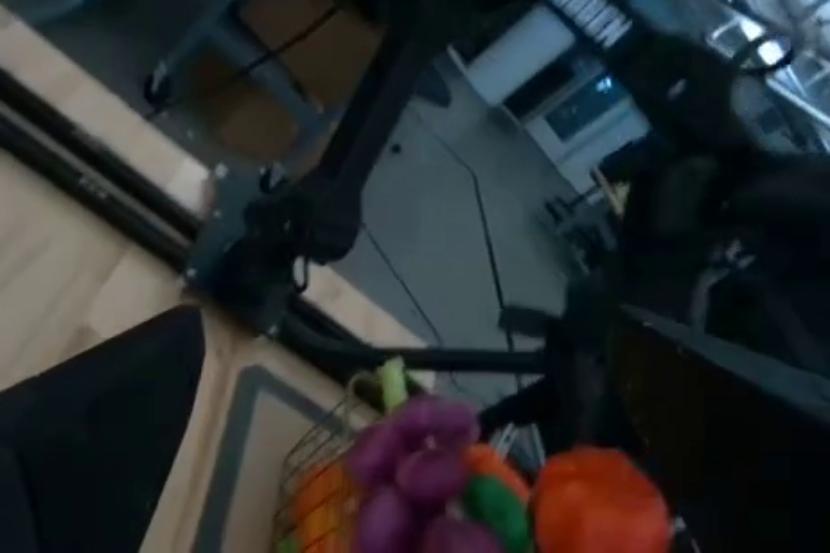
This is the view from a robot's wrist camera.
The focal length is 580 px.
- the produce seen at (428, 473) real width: 0.04 meters.
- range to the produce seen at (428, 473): 0.38 meters.
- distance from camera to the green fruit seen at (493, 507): 0.43 meters.
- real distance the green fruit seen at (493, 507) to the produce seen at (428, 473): 0.08 meters.
